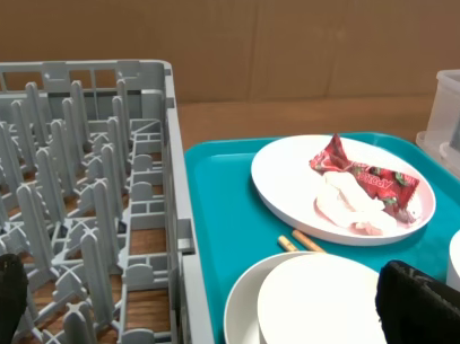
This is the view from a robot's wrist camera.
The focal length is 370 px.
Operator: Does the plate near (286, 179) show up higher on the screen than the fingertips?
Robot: yes
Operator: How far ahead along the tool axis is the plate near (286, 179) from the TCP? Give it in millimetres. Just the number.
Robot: 269
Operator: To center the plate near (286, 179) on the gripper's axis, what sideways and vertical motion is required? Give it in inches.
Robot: right by 3.5, down by 5.3
